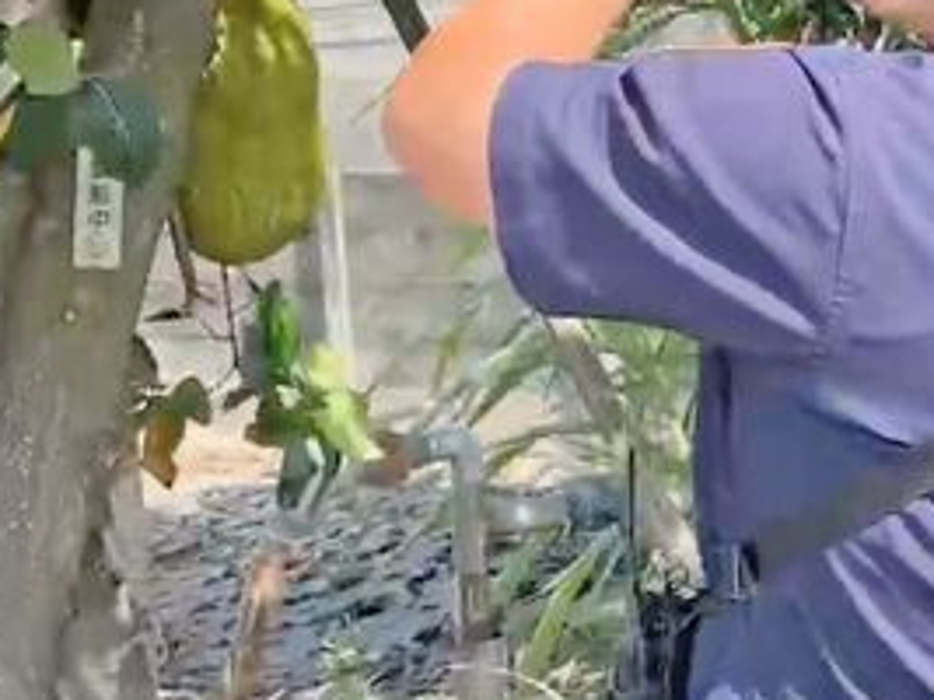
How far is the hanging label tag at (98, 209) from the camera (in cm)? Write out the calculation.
Endpoints: (90, 149), (85, 270)
Real span ≈ 5.3 cm
Span in pixels = √((90 - 85)² + (270 - 149)²) = 121 px
Focal length ≈ 2610 px
Distance from the camera = focal length · real span / span in pixels = 2610 · 5.3 / 121 = 114.3 cm
